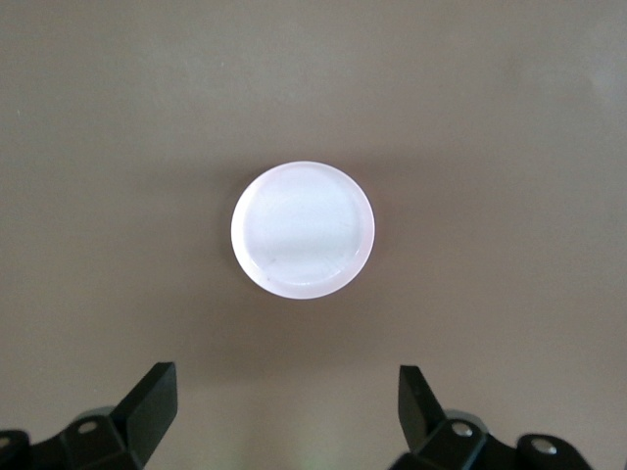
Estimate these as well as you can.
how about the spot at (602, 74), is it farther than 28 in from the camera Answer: No.
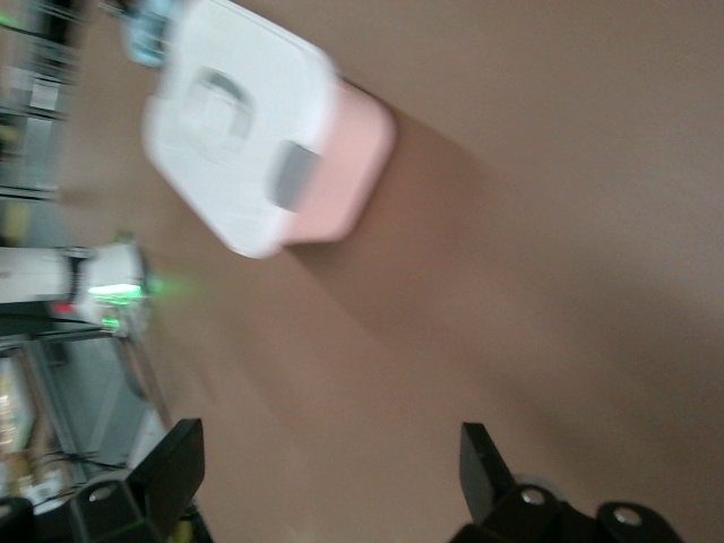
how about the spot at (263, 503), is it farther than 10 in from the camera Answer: Yes.
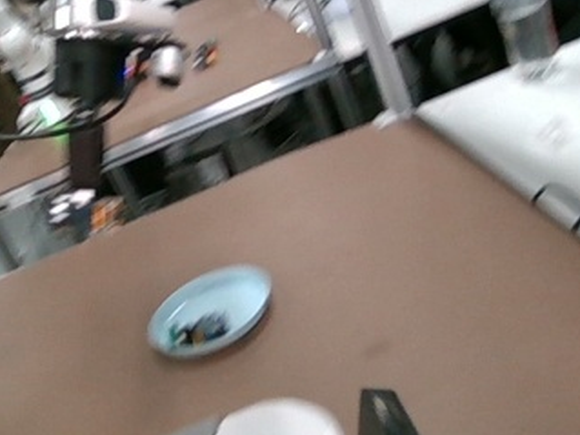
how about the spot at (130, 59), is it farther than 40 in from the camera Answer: No.
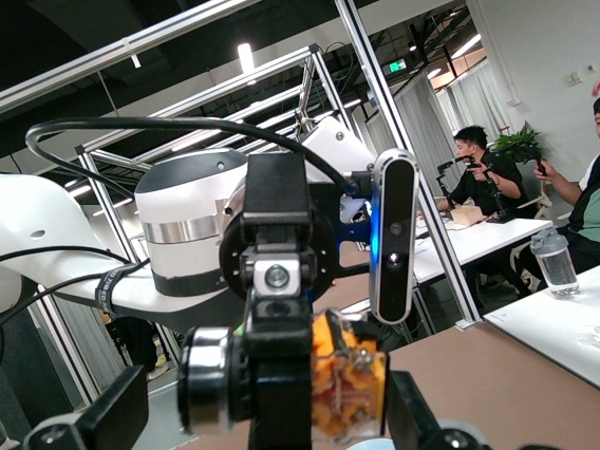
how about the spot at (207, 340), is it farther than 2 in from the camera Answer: Yes.
